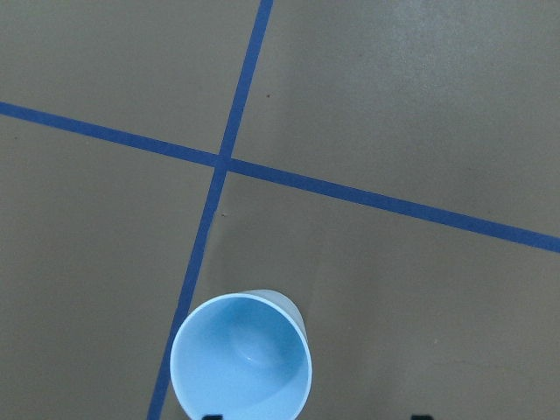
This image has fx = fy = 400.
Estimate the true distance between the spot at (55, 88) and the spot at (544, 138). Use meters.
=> 0.372 metres
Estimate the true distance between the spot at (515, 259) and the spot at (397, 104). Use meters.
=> 0.135 metres
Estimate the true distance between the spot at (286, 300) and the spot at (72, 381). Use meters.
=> 0.185 metres
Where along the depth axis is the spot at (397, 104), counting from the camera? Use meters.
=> 0.292 metres
